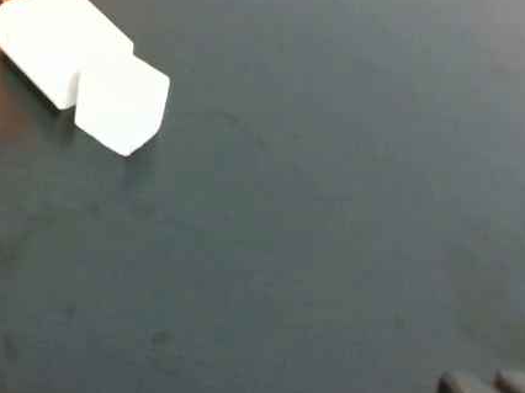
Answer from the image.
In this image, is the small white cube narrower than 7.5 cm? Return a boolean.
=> true
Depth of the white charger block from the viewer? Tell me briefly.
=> About 34.5 cm.
